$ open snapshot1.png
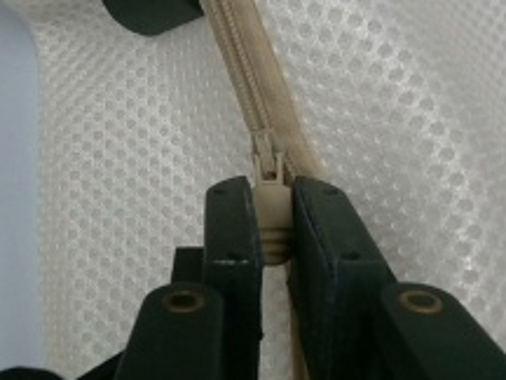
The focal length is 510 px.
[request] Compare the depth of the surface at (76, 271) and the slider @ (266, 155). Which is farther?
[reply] That's the surface at (76, 271).
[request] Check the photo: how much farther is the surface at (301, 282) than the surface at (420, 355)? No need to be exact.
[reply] Just about 30mm.
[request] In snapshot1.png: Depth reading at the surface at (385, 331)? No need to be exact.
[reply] I'd say 66mm.
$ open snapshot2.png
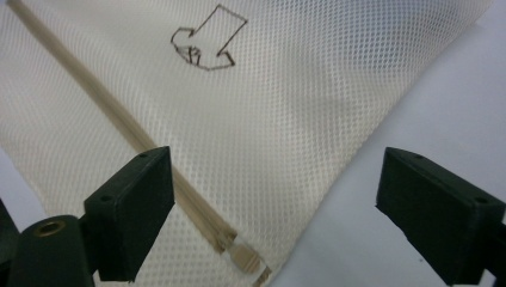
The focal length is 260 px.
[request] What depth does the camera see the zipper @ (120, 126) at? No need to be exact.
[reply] Estimated at 176mm.
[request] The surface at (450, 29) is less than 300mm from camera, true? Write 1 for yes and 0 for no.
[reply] 1
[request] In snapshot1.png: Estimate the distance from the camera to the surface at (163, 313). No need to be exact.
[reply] 65mm from the camera.
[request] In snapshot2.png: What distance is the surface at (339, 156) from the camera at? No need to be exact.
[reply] Its depth is about 174mm.
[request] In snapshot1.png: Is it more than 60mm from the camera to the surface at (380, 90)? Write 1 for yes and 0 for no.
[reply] 1
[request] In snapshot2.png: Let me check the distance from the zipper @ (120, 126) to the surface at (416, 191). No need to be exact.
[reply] ~173mm
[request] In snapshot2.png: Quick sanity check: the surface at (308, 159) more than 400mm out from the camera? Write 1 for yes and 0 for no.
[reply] 0
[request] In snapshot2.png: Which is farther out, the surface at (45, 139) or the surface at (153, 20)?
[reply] Looks like the surface at (153, 20).
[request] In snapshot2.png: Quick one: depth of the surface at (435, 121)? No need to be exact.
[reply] Maybe 201mm.
